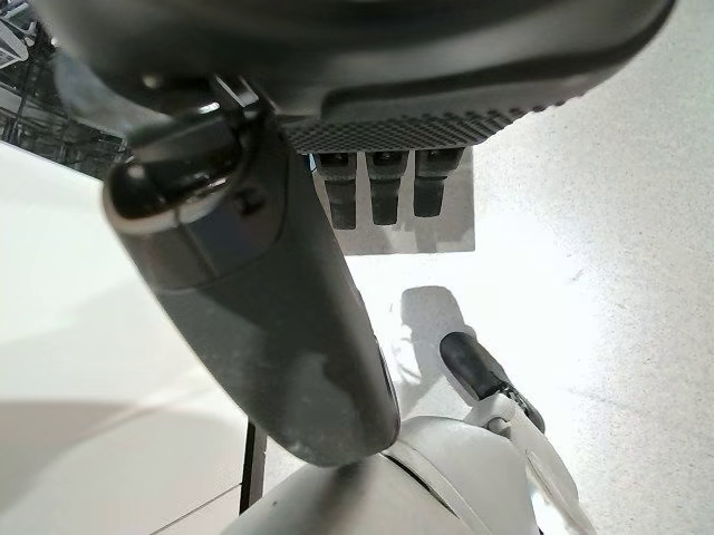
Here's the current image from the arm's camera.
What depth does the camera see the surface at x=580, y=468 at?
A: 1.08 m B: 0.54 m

B

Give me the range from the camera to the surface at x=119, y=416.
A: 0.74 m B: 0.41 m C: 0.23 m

B

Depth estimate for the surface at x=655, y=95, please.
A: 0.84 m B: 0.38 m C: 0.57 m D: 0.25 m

C

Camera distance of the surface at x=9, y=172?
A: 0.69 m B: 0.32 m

B

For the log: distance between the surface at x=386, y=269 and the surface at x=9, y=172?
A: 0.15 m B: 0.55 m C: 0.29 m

B

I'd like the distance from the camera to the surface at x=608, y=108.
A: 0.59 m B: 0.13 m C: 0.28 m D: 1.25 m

A

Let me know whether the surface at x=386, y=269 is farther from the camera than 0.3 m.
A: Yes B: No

A

